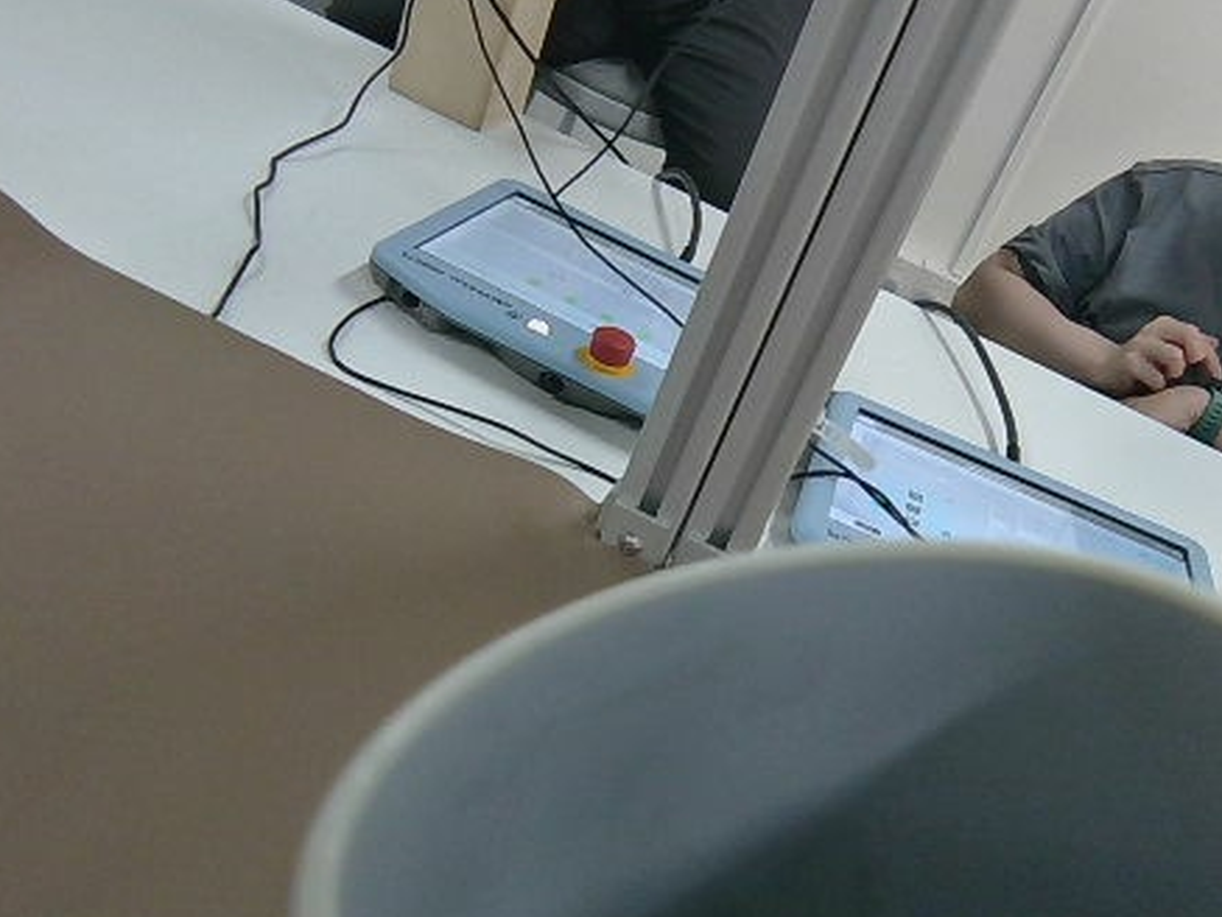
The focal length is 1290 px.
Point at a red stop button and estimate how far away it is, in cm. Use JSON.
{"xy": [616, 345], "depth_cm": 82.2}
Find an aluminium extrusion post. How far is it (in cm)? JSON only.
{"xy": [781, 227], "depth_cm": 46.7}
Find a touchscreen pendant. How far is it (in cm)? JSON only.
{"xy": [543, 297], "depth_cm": 87.8}
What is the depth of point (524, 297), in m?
0.868
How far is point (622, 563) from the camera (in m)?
0.542
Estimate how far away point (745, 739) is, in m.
0.143
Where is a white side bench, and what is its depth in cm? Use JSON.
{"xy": [113, 88], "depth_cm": 95.8}
